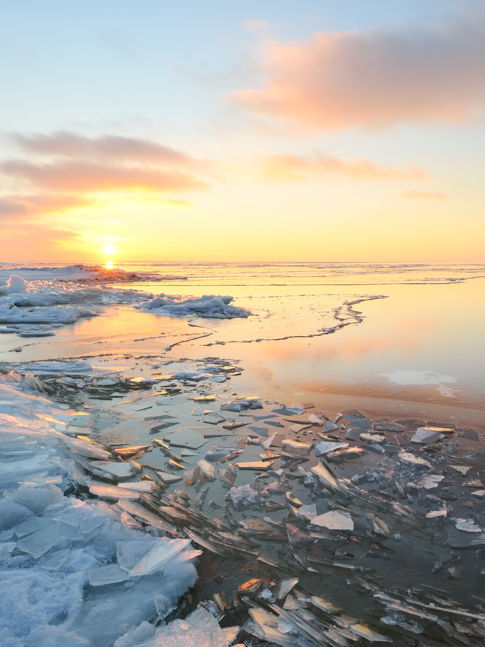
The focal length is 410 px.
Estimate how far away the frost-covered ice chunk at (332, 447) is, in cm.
464.1
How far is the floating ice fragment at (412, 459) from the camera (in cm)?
440.2
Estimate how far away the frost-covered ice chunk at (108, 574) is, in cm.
261.9
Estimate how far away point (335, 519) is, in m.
3.318
